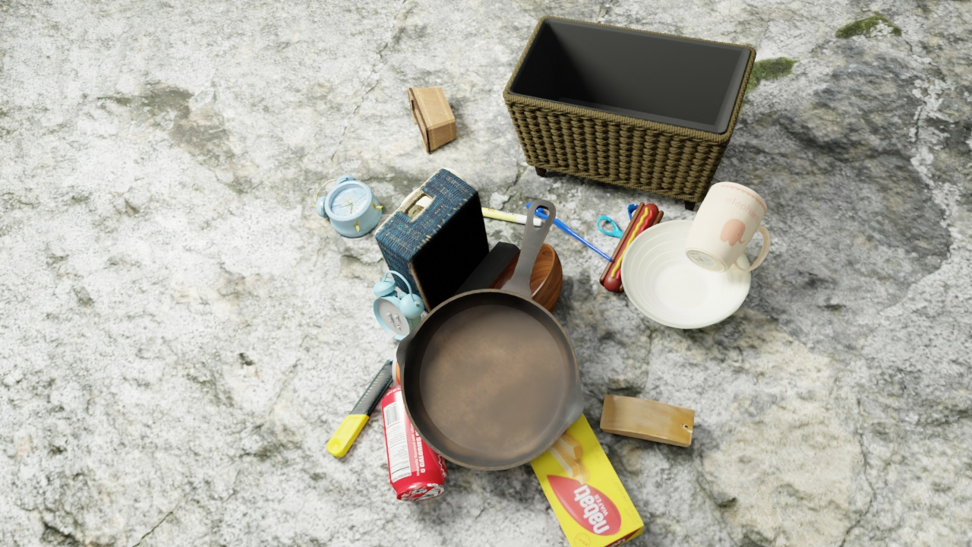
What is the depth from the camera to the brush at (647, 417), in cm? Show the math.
Opposite edges: (602, 411), (693, 428)
Real size across the line of sight ≈ 12.3 cm
Apparent size = √((693 − 602)² + (428 − 411)²) = 93 px
Focal length ≈ 700 px
Distance from the camera = focal length × real size / apparent size = 700 × 12.3 / 93 = 92.6 cm
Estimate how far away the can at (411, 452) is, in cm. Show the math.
Opposite edges: (400, 386), (414, 501)
Real size across the line of sight ≈ 15.5 cm
Apparent size = √((414 − 400)² + (501 − 386)²) = 116 px
Distance from the camera = focal length × real size / apparent size = 700 × 15.5 / 116 = 93.5 cm
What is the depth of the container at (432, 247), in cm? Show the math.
Opposite edges: (388, 269), (475, 189)
Real size across the line of sight ≈ 17.2 cm
Apparent size = √((475 − 388)² + (269 − 189)²) = 118 px
Distance from the camera = focal length × real size / apparent size = 700 × 17.2 / 118 = 102.0 cm
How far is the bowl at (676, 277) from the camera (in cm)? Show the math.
Opposite edges: (635, 239), (726, 318)
Real size across the line of sight ≈ 17.3 cm
Apparent size = √((726 − 635)² + (318 − 239)²) = 121 px
Distance from the camera = focal length × real size / apparent size = 700 × 17.3 / 121 = 100.1 cm
